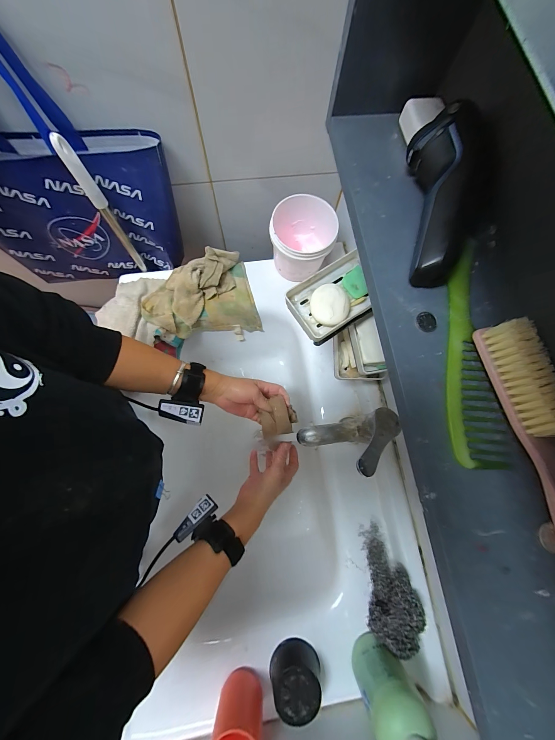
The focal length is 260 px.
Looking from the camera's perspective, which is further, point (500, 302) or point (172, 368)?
point (172, 368)

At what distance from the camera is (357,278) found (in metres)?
0.36

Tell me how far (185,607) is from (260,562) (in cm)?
25.1

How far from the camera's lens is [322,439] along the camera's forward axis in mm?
400

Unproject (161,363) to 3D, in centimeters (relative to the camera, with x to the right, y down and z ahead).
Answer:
(-17.8, -1.0, 40.1)

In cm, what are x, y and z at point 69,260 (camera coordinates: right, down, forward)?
(-41.6, -21.9, 52.1)

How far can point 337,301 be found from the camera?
0.34 meters

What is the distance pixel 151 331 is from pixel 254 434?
320mm

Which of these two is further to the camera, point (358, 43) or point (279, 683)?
point (279, 683)

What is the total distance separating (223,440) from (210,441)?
0.03m

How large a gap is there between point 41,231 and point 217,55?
1.288ft

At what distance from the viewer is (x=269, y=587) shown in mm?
482

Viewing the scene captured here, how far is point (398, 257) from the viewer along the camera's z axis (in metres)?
0.24

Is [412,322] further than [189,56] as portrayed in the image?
No

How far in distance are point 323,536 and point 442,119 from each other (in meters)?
0.62

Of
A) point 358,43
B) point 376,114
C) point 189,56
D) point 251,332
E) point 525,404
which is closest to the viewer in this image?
point 525,404

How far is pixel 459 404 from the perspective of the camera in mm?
210

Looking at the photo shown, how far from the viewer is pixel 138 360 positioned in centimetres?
37.7

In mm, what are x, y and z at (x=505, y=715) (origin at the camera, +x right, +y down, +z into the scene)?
(145, 220, 166)

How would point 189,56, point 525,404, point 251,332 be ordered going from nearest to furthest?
point 525,404 < point 189,56 < point 251,332

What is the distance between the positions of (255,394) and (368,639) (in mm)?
429

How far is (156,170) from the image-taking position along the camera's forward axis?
416mm

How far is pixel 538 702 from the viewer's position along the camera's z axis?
16.7cm
